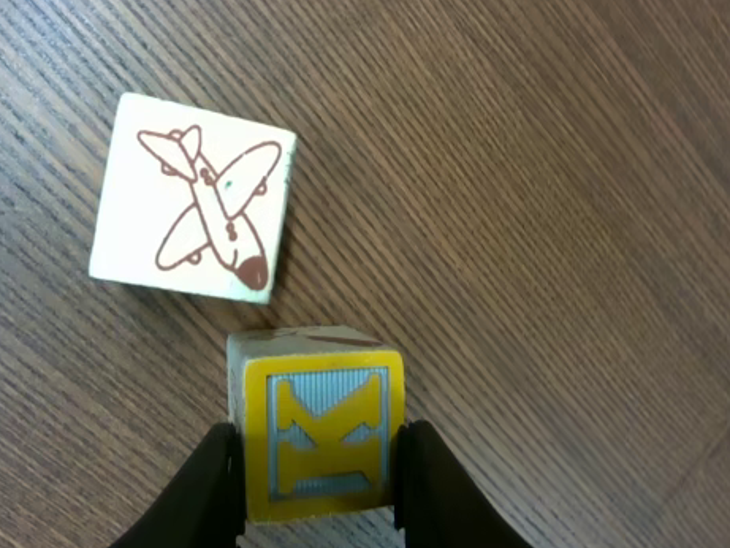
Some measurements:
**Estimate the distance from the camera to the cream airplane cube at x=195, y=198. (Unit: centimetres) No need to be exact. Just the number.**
8

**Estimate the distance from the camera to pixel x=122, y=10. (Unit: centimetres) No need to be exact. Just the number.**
10

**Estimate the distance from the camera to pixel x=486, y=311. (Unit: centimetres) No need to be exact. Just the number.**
14

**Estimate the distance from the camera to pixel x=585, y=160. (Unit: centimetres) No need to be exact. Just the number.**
15

